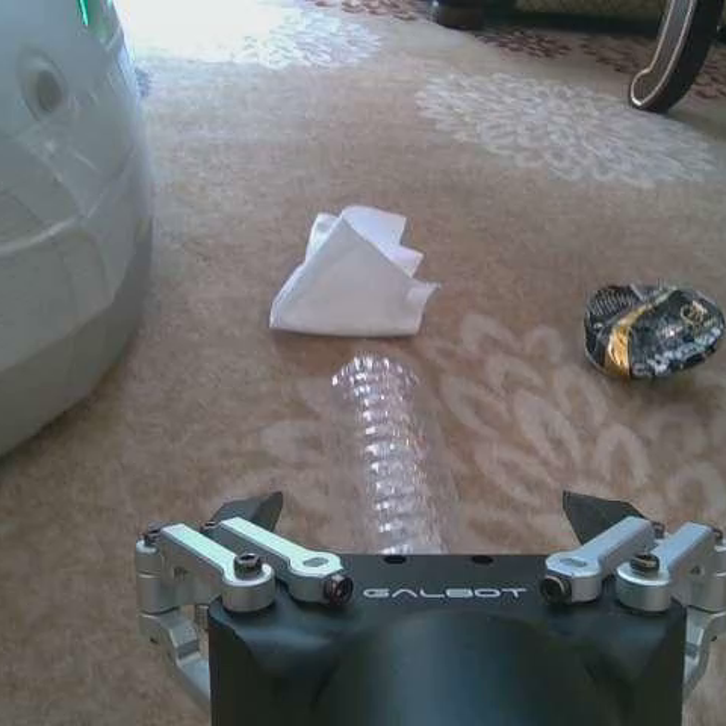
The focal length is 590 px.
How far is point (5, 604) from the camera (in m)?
0.265
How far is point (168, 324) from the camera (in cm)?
42.2
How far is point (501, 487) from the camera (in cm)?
34.8
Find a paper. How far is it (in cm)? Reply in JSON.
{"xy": [353, 286], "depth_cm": 41.4}
